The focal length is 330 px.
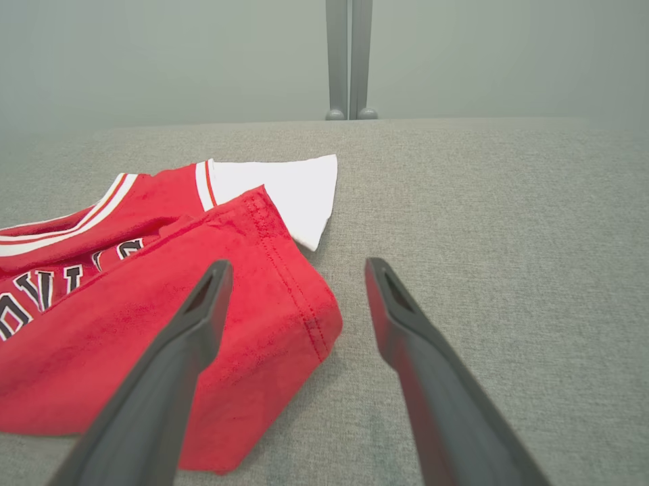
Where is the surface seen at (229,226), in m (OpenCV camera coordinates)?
(-0.059, -0.010, 0.203)

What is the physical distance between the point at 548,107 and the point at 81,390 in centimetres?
81.6

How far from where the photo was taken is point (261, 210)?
0.679ft

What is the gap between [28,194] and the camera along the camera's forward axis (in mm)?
325

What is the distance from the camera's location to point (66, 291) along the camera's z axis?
0.223 m

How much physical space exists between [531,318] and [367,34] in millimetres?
561

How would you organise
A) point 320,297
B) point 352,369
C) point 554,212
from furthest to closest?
point 554,212 > point 352,369 > point 320,297

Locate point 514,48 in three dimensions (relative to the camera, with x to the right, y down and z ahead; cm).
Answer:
(32.3, -33.2, 59.3)

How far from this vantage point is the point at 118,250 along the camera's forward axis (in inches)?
9.05

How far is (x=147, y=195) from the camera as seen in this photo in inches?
11.39

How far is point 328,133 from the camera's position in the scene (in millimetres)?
380

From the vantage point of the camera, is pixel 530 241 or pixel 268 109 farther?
pixel 268 109

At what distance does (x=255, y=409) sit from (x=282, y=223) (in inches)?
4.14

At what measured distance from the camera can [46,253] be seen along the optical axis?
237 mm

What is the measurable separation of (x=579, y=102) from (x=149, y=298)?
0.793 metres

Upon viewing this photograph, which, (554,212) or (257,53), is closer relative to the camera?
(554,212)

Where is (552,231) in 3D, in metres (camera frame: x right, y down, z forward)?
(0.170, -0.009, 0.266)

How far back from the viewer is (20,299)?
21.3 centimetres

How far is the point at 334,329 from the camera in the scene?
0.557ft

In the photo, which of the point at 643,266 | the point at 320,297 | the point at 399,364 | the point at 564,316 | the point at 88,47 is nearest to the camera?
the point at 399,364

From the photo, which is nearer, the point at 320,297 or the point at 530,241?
the point at 320,297

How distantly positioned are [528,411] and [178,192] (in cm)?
29.7
